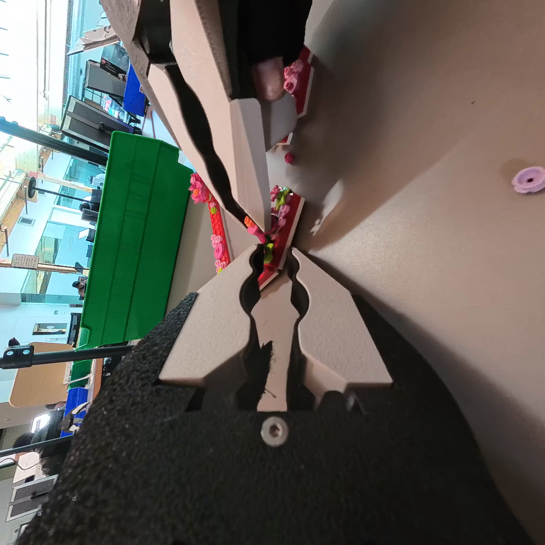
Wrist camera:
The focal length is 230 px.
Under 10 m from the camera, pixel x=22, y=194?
yep
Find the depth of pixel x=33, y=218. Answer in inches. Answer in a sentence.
Seen from the camera, pixel x=33, y=218 lies at a depth of 194.5 in.
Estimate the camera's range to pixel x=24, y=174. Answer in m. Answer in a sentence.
Looking through the camera, pixel x=24, y=174 is about 4.819 m away.
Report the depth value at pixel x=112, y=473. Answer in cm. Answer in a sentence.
From where the picture was taken, pixel x=112, y=473 is about 4.3 cm away.
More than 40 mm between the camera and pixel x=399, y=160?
yep
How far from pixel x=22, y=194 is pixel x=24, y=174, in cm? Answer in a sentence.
The direct distance between pixel x=24, y=174 and pixel x=22, y=194 works out to 41.6 cm.
